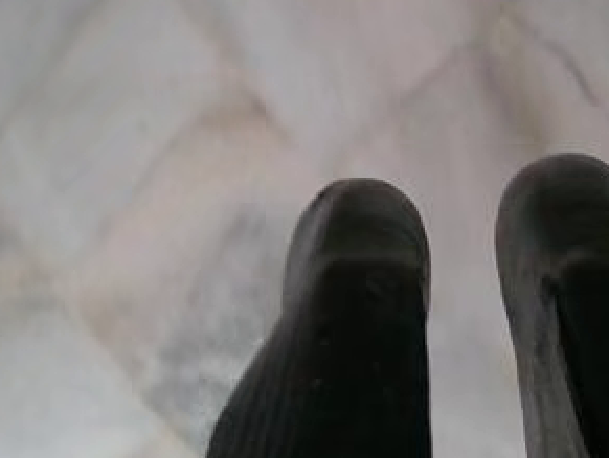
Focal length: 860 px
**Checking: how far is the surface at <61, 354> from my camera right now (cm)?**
84.8 cm.

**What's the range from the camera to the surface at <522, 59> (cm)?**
70.9 cm.

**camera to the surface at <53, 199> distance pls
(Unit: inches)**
33.6 in.

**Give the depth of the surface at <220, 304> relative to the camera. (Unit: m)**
0.796 m.

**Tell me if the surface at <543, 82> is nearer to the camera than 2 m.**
Yes.

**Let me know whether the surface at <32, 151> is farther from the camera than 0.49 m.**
Yes.

